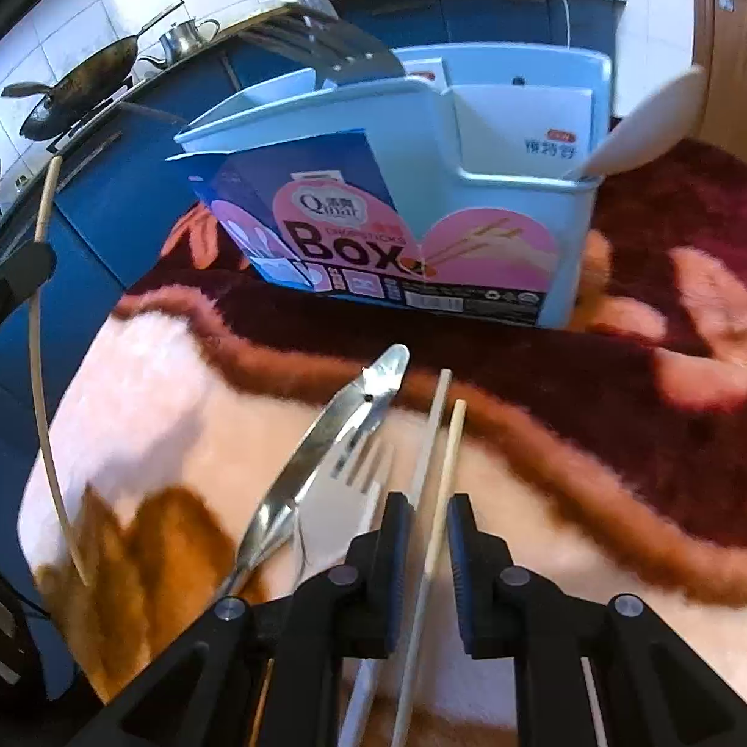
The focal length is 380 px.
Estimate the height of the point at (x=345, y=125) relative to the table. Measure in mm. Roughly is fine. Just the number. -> 98
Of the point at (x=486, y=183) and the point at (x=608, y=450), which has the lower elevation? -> point at (x=608, y=450)
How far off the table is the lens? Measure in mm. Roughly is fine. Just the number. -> 132
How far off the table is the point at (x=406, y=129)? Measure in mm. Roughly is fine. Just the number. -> 94
